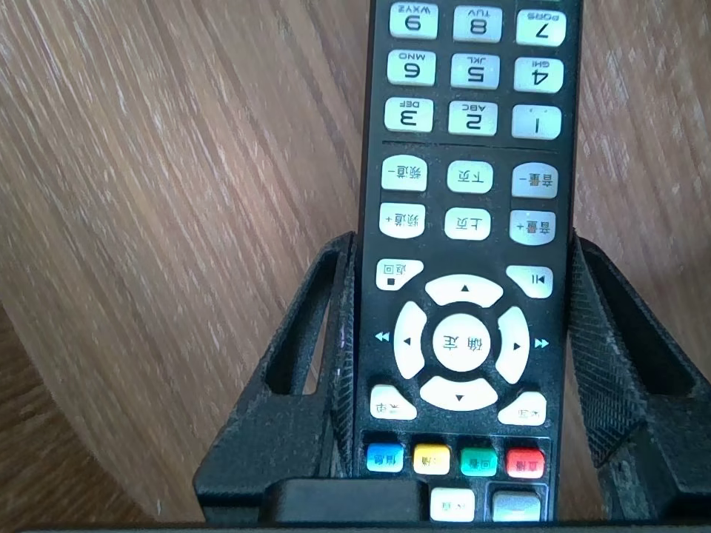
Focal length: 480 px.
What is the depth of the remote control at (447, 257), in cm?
11.1
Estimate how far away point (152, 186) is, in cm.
14.4
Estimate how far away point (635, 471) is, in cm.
7.9
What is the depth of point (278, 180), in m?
0.143
